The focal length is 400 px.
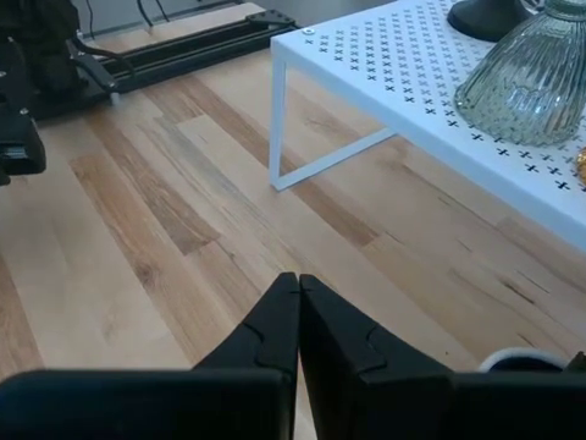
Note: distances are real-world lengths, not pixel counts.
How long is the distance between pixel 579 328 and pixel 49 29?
1.912 ft

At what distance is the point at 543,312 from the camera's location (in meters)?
0.33

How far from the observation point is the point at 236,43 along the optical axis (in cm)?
59.2

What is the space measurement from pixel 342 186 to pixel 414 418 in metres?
0.38

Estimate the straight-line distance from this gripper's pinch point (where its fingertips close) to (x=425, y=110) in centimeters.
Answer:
17.4

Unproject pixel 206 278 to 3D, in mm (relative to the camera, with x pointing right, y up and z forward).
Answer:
(-73, -49, 328)

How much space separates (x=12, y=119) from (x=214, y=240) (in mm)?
190

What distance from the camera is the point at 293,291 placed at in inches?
3.59

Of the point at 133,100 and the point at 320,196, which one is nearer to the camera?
the point at 320,196

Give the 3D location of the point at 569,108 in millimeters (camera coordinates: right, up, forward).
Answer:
(147, 60, 222)

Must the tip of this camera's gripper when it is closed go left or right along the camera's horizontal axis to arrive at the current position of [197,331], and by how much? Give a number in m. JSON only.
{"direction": "left", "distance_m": 0.075}

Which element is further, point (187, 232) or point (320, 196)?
point (320, 196)

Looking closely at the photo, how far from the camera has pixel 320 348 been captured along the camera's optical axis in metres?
0.08

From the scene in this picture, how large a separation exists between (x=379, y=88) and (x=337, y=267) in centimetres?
15.5

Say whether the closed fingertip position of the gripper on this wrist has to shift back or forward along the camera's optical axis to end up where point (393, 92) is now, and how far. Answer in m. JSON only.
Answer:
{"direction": "forward", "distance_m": 0.144}

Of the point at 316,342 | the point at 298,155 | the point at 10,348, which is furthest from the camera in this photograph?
the point at 298,155

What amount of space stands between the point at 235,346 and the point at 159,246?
0.993 ft

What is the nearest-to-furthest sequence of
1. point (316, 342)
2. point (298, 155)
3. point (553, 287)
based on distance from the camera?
point (316, 342)
point (553, 287)
point (298, 155)

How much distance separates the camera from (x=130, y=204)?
0.38 m

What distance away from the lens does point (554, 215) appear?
0.19m

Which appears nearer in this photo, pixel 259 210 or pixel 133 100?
pixel 259 210

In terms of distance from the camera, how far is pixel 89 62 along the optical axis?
19.00 inches

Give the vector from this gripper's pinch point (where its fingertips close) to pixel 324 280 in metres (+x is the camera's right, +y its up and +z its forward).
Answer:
(0.024, -0.032, 0.227)

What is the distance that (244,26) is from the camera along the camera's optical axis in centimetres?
62.5

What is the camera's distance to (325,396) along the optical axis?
76 mm

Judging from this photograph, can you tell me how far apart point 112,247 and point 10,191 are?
142 mm

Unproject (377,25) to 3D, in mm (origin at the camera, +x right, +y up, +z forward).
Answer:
(67, 157, 324)
